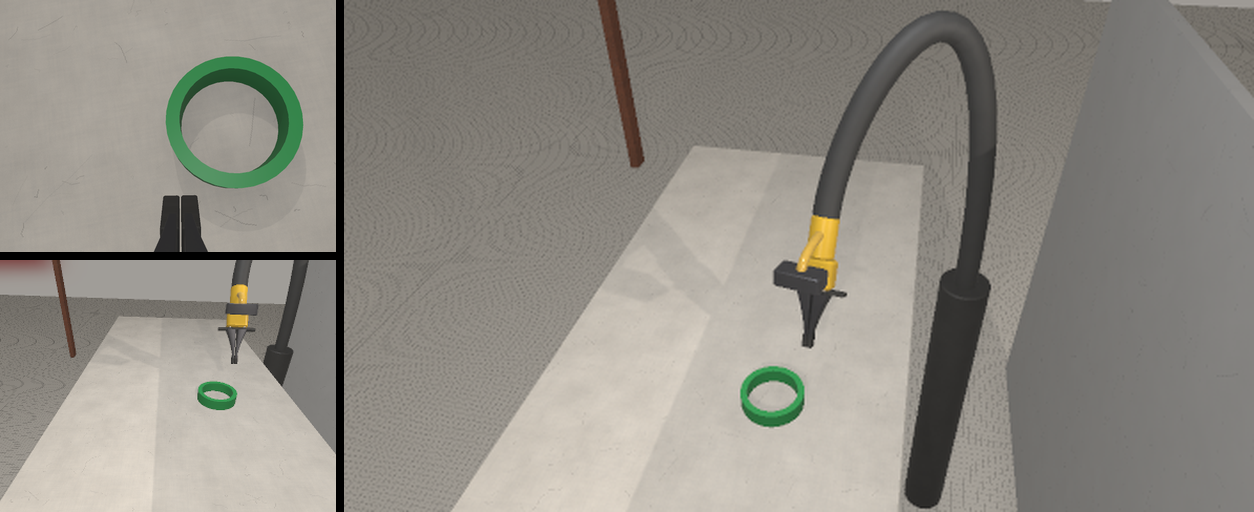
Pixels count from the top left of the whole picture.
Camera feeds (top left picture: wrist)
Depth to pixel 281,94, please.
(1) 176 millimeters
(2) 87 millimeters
(1)
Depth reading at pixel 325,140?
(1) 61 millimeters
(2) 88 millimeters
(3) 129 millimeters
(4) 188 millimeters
(4)
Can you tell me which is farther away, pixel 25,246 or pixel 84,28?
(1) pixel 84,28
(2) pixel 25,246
(1)
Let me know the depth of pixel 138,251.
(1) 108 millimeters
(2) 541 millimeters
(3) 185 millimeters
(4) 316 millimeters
(3)
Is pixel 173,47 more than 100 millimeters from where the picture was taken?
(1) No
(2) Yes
(2)
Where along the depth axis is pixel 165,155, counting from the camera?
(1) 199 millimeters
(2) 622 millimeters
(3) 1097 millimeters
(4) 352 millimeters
(1)
